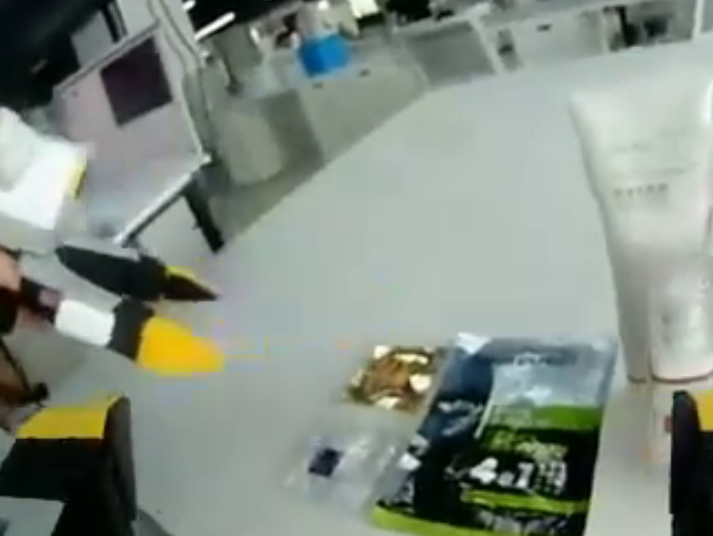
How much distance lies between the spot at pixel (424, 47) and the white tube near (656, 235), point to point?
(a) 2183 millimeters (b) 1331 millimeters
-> a
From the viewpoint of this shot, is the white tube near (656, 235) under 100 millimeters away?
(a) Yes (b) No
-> b
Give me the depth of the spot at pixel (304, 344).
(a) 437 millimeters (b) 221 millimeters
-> a
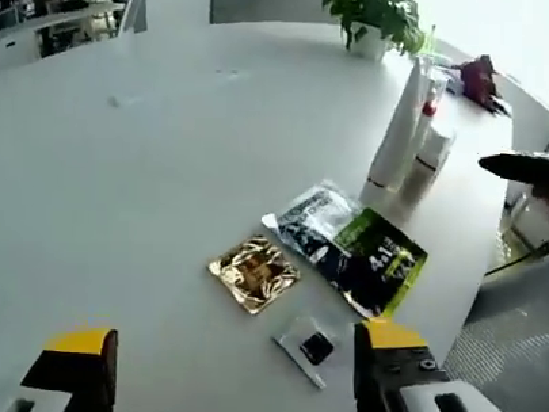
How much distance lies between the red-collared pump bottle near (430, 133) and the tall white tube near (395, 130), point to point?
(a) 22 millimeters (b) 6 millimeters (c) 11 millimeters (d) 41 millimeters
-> d
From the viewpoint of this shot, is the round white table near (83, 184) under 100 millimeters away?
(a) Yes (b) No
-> b
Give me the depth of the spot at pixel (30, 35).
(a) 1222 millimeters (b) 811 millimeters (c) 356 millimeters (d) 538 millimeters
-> a
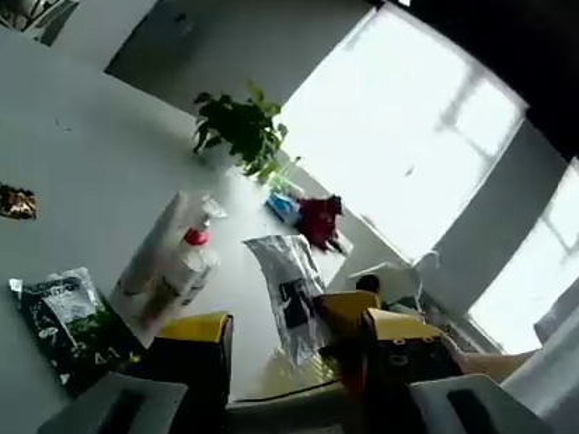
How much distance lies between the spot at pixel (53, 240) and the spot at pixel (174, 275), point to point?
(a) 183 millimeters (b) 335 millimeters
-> a
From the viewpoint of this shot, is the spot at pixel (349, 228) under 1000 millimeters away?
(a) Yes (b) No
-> b
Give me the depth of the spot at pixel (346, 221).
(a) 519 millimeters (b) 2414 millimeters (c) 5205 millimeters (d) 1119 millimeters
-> b
